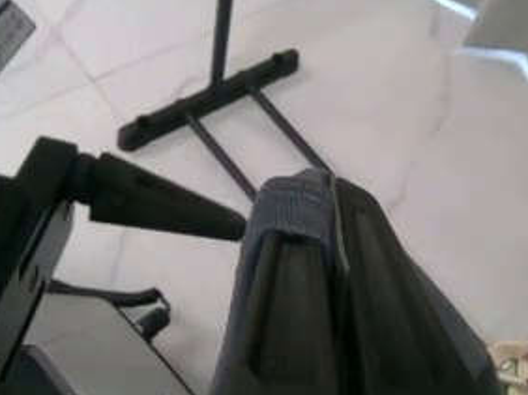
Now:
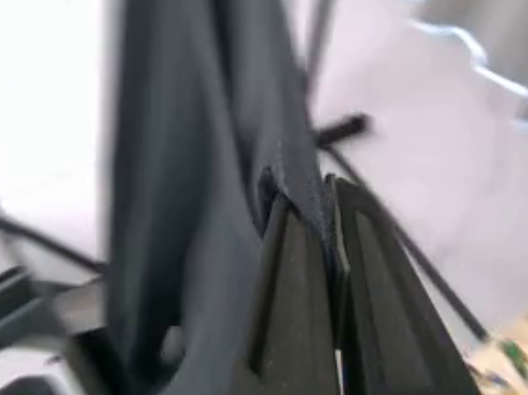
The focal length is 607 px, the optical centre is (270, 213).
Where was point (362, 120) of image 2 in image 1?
[288, 57]
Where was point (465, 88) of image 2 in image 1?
[403, 14]
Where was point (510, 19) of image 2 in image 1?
out of view
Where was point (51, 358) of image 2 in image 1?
out of view
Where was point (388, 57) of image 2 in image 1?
out of view
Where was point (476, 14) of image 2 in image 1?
out of view
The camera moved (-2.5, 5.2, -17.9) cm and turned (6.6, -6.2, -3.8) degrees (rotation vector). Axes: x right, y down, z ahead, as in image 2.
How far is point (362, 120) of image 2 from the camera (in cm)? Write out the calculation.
In image 1: (288, 57)
Lens distortion: small
With the camera's turn undone = (288, 57) rotated by (-6.6, 6.2, 3.8) degrees = (361, 132)
Disparity in y = 132 − 120 = 12 px
Pixels from centre = 132 − 213 = -81 px
Depth = (focal length × move down − pixels from centre × move ahead) ÷ disparity = (607 × 5.2 − (-81) × (-17.9)) ÷ 12 = (3156.4 − 1449.9) ÷ 12 = 1706.5 ÷ 12 = 142.2 cm
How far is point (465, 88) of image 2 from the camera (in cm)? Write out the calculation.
In image 1: (403, 14)
Lens distortion: small
With the camera's turn undone = (403, 14) rotated by (-6.6, 6.2, 3.8) degrees = (479, 95)
Disparity in x = 479 − 465 = 14 px
Pixels from centre = 479 − 270 = 209 px
Depth = (focal length × move right − pixels from centre × move ahead) ÷ disparity = (607 × (-2.5) − 209 × (-17.9)) ÷ 14 = (-1517.5 − (-3741.1)) ÷ 14 = 2223.6 ÷ 14 = 158.8 cm
